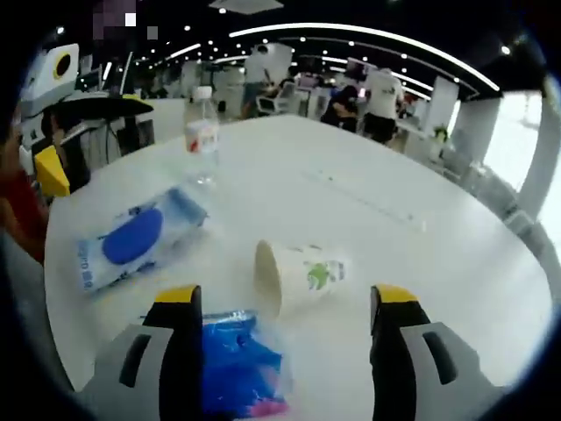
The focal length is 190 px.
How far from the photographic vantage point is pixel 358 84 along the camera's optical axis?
238.3cm

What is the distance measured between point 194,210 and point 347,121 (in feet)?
7.635

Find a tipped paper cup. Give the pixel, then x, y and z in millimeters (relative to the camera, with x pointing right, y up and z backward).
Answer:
[294,274], at (8, -49, -131)

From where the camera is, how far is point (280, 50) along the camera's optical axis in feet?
10.517

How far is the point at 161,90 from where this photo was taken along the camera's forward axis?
2.934 meters

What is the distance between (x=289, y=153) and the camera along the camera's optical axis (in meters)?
0.484

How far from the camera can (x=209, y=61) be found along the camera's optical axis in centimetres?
336.5

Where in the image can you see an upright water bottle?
(201,132)

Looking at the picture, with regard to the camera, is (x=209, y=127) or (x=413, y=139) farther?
(x=413, y=139)

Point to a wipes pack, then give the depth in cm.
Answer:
(132, 239), 17.9 cm

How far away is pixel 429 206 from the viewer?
374 millimetres

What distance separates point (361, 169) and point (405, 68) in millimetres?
5507

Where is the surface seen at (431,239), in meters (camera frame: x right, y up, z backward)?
(0.287, -0.062, -0.274)

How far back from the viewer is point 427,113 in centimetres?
324.3

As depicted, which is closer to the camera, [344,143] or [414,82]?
[344,143]

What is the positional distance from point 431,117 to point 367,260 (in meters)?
5.191

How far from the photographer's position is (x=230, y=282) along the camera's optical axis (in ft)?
0.591

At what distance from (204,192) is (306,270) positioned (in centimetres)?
23.4

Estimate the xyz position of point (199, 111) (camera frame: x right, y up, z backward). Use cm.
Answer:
(-13.4, 15.1, -24.5)

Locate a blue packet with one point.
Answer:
(234, 364)

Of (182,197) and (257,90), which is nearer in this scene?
(182,197)
